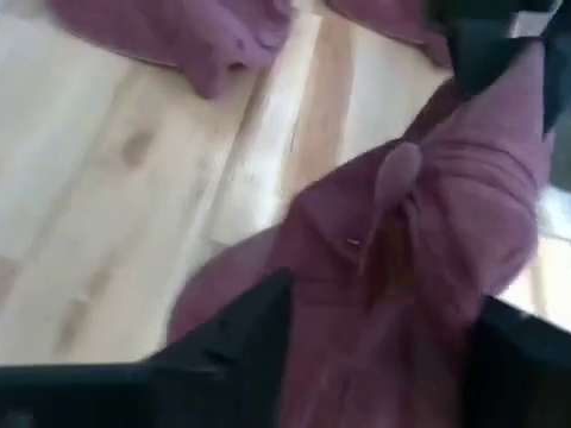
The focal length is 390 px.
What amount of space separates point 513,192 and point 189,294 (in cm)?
20.8

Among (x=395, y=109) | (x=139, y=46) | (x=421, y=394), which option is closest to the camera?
(x=421, y=394)

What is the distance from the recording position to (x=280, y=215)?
0.977 ft

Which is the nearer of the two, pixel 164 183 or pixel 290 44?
pixel 164 183

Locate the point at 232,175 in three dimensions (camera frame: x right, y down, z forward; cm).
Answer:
(-4.1, -3.0, 30.9)

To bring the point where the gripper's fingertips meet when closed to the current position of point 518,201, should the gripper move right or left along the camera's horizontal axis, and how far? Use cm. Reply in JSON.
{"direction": "right", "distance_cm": 3.4}

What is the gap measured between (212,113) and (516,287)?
0.293 m

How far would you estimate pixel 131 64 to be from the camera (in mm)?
343

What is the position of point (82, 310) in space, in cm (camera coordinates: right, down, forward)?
(-12.3, 5.9, 24.8)

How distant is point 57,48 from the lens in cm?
33.9

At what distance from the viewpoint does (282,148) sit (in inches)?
12.93

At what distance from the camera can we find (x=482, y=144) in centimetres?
9.5

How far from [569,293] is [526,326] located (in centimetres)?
31.5

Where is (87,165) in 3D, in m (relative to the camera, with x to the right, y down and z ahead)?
(-0.142, -0.035, 0.294)

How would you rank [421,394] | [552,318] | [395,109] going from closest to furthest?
1. [421,394]
2. [552,318]
3. [395,109]

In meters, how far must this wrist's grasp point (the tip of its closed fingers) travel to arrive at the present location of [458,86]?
0.073

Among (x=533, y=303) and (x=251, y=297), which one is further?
(x=533, y=303)

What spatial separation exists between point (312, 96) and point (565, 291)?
28.3 cm

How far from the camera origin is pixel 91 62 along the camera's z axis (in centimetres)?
33.8

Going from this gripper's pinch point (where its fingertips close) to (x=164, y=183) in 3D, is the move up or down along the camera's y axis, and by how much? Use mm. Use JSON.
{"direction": "up", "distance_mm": 41}

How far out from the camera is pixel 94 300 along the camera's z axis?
9.92 inches

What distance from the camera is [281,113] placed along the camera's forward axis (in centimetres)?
34.6

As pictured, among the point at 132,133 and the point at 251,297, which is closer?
the point at 251,297

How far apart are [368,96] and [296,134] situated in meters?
0.093

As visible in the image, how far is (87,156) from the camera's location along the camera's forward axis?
0.297m

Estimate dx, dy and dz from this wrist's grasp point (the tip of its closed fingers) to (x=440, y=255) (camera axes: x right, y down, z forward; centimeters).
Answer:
(1.3, -1.0, -2.4)

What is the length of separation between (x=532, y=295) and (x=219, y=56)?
1.033ft
